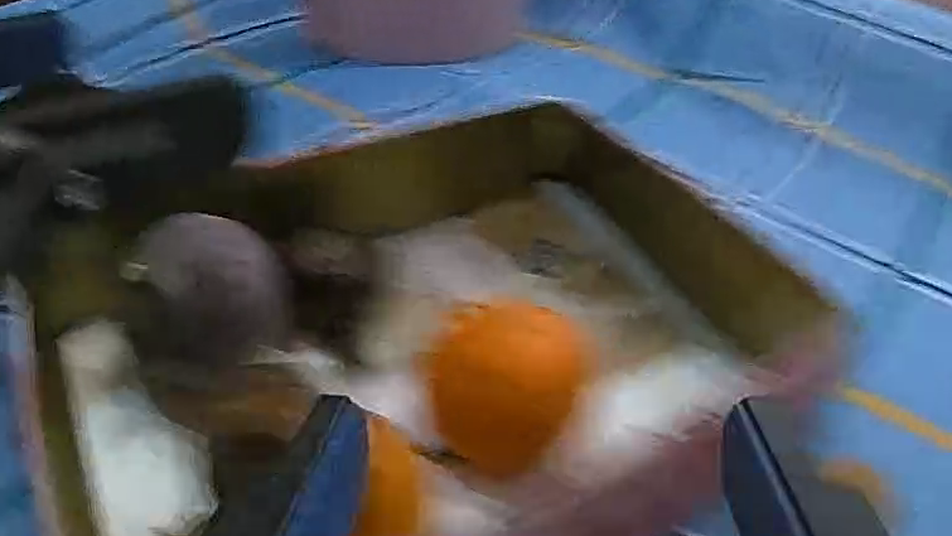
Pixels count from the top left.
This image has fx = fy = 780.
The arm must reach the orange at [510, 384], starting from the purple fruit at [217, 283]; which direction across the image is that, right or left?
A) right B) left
A
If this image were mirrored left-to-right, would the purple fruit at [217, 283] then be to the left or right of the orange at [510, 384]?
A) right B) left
A
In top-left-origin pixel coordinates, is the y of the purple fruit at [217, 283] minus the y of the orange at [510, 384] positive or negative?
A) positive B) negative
B
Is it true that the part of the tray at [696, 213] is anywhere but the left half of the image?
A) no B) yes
B
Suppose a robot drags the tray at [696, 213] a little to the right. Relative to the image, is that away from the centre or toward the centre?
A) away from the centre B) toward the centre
A
